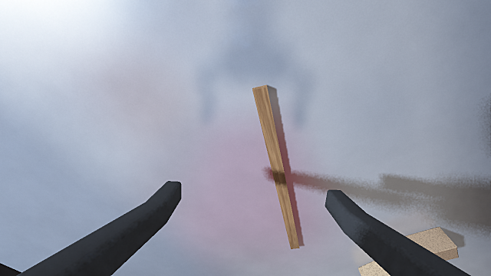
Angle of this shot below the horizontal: 59°
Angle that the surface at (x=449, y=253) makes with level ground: 1°
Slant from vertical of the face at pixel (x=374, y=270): 0°
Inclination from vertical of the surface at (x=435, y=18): 90°
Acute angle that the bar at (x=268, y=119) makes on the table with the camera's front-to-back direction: 17°
